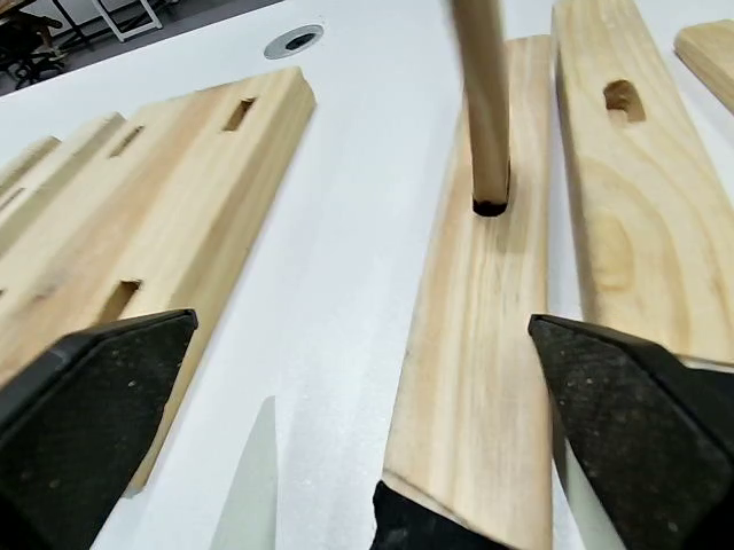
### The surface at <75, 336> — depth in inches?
2.5 in

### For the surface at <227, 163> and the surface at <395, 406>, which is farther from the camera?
The surface at <227, 163>

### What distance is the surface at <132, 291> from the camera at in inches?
5.9 in

